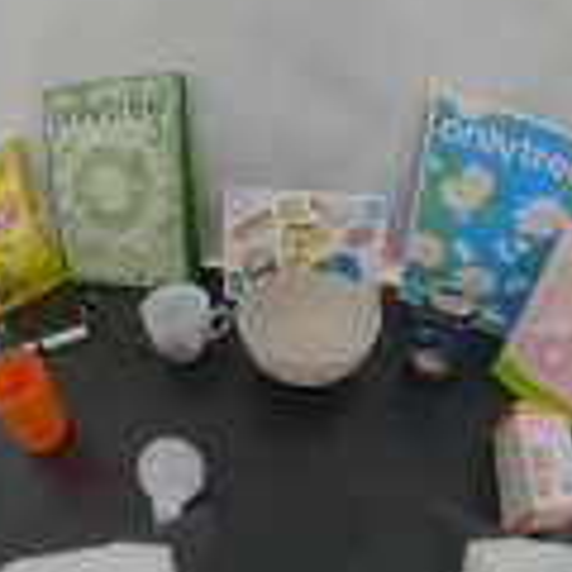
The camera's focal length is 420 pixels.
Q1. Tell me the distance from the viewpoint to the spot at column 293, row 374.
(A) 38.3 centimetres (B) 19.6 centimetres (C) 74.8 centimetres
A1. (A) 38.3 centimetres

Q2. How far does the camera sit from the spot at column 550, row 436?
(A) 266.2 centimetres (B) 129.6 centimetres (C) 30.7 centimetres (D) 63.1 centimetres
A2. (C) 30.7 centimetres

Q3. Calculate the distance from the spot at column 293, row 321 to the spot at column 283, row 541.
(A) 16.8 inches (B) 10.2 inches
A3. (B) 10.2 inches

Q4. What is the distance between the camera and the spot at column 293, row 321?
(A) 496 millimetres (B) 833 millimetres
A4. (A) 496 millimetres

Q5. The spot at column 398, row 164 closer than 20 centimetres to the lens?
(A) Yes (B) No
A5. (B) No

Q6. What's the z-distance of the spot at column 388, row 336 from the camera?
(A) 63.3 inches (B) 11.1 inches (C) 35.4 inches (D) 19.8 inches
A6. (D) 19.8 inches

